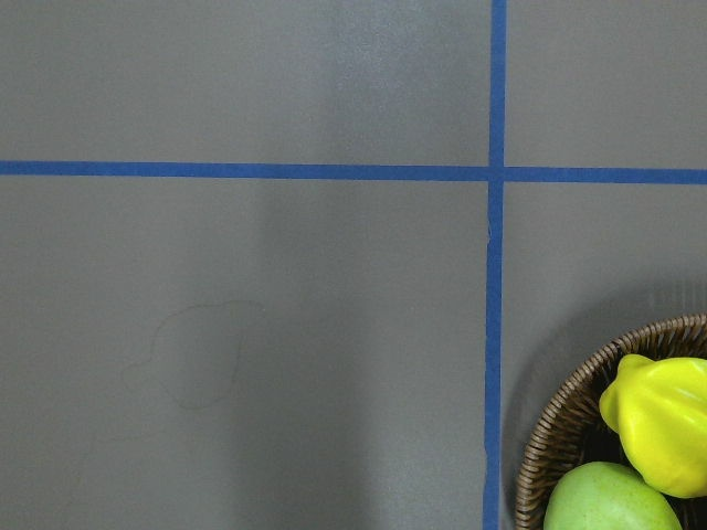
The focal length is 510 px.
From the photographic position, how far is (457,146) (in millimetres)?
345

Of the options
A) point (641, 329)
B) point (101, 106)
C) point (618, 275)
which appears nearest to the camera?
point (641, 329)

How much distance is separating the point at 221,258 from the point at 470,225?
0.560ft

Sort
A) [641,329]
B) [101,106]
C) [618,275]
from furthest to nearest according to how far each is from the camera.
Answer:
1. [101,106]
2. [618,275]
3. [641,329]

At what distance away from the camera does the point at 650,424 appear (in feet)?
0.861

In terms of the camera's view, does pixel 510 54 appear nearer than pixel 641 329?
No

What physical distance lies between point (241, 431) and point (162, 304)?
10.2 cm

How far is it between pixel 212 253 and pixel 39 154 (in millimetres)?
145

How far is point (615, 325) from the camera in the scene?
1.097 ft

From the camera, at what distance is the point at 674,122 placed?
338 mm

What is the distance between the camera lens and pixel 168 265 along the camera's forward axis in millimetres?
352

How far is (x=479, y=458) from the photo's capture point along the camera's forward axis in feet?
1.099

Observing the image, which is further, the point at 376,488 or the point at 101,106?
the point at 101,106

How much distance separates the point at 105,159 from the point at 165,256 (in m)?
0.082

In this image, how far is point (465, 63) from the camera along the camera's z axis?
13.68 inches

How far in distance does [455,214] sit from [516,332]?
0.088m

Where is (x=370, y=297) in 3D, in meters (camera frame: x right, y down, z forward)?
(0.011, 0.023, 0.344)

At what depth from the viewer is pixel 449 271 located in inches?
13.46

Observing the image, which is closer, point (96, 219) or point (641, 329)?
point (641, 329)

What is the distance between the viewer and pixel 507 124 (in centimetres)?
34.4

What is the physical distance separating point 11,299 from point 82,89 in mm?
157

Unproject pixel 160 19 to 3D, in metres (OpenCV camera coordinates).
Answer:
(-0.137, -0.173, 0.361)

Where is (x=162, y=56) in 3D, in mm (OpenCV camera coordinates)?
(-135, -146, 360)
